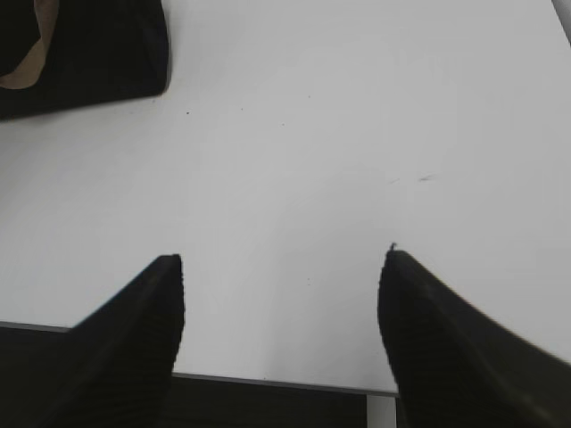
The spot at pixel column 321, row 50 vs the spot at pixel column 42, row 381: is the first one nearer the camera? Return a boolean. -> False
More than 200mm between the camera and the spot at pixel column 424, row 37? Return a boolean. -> True
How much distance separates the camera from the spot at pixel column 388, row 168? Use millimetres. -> 378
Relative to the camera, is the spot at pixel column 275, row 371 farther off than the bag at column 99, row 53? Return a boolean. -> False
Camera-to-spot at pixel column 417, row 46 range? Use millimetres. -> 453
